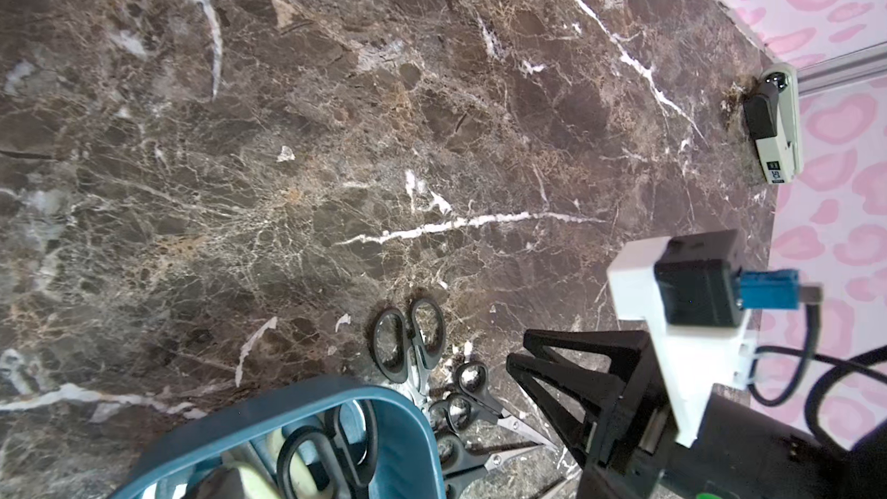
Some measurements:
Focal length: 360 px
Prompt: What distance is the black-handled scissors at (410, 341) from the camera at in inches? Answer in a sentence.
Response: Relative to the camera, the black-handled scissors at (410, 341) sits at a depth of 10.1 inches.

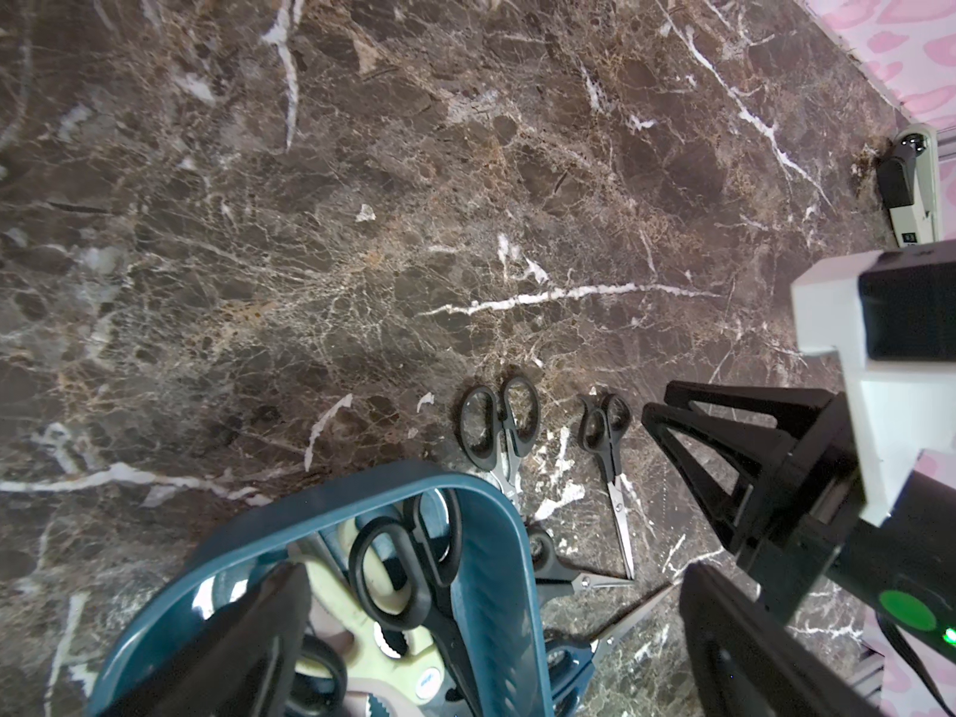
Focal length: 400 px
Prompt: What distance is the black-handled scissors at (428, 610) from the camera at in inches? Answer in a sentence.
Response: Relative to the camera, the black-handled scissors at (428, 610) sits at a depth of 8.6 inches.

